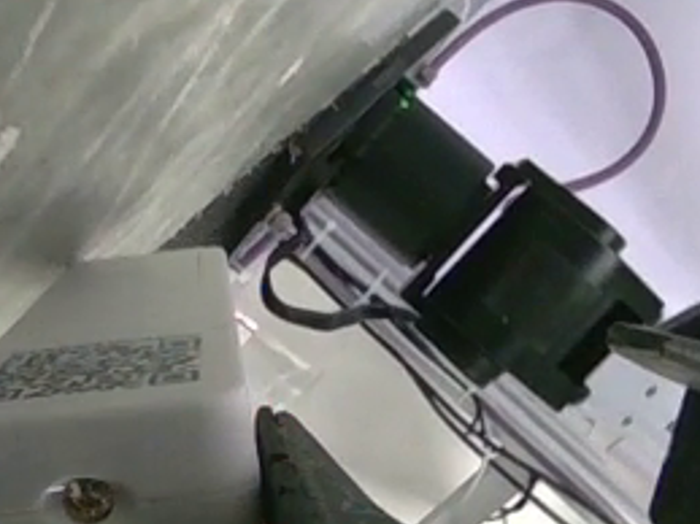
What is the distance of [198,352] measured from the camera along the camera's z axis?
5.52 inches

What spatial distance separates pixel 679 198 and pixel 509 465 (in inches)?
10.45

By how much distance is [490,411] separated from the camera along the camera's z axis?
920 millimetres

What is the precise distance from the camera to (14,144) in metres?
0.154

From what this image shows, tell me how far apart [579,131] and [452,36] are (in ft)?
0.696

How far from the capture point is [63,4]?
13.2 centimetres

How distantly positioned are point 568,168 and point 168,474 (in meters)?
0.732

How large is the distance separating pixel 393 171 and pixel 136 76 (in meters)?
0.340

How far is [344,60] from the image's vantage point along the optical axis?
40.7 centimetres

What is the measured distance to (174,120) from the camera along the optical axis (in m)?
0.235

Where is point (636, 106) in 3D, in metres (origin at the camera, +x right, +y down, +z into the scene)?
(0.179, -0.099, 0.792)

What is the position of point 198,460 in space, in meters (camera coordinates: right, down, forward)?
(-0.016, 0.021, 0.120)

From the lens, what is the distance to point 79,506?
0.121 m

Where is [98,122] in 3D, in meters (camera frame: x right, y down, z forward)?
(-0.041, -0.023, 0.186)

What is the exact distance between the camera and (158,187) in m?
0.280

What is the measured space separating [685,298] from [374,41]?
46.5cm

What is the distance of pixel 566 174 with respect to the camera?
0.830 meters
